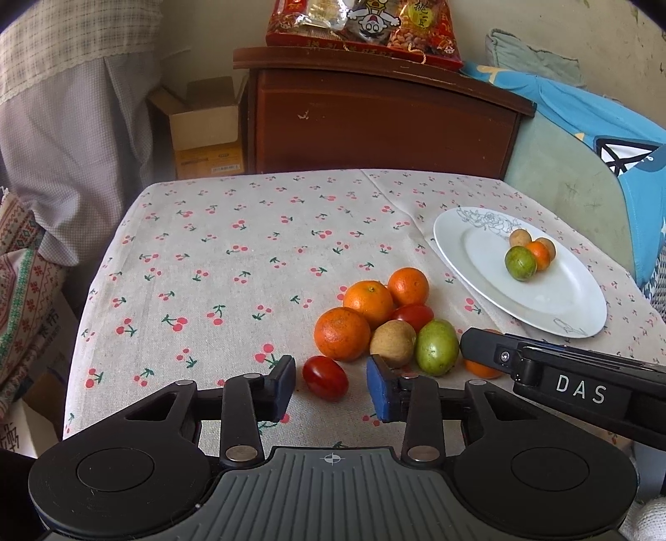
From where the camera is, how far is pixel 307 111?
1.185ft

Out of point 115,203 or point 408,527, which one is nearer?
point 408,527

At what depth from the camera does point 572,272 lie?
0.267 meters

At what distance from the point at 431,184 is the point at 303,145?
0.184 m

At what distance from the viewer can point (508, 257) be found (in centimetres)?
24.4

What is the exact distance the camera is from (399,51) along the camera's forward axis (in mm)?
463

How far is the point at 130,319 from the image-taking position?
6.91 inches

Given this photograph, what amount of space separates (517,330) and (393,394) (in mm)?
159

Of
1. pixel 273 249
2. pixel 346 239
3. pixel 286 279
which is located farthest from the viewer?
pixel 346 239

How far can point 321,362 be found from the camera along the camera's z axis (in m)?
0.157

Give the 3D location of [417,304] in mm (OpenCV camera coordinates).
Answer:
(54, 10, 196)

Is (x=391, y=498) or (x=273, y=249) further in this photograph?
(x=273, y=249)

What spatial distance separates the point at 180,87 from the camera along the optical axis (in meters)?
0.581

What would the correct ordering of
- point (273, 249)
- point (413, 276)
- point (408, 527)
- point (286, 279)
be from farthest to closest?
point (273, 249), point (286, 279), point (413, 276), point (408, 527)

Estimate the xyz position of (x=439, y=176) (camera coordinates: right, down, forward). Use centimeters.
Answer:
(15.9, -17.0, 43.1)

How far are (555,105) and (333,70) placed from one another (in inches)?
14.21

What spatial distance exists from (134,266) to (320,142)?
0.291 metres

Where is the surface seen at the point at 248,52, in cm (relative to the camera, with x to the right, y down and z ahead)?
(-10.2, -28.2, 28.2)

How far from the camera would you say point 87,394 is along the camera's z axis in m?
0.128

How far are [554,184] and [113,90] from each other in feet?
2.300

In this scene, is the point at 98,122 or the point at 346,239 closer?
the point at 346,239

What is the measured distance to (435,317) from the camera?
0.212 meters

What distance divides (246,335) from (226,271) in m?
0.065
